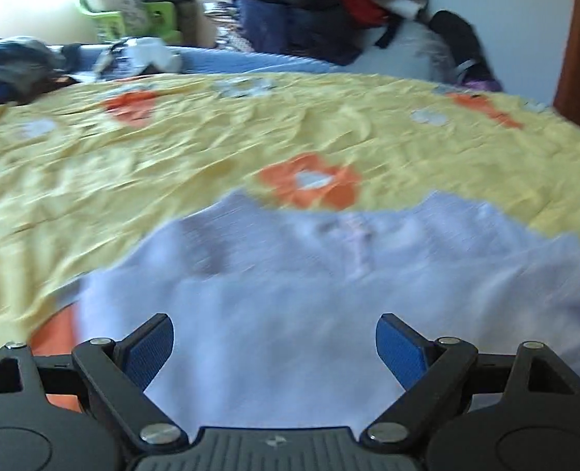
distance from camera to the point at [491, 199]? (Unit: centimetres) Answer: 36 centimetres
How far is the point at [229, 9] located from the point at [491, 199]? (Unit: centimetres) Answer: 146 centimetres
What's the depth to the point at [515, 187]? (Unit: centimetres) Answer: 39 centimetres
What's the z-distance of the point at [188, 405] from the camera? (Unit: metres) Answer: 0.17 metres
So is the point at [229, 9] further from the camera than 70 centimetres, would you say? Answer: yes
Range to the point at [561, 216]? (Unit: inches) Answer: 14 inches
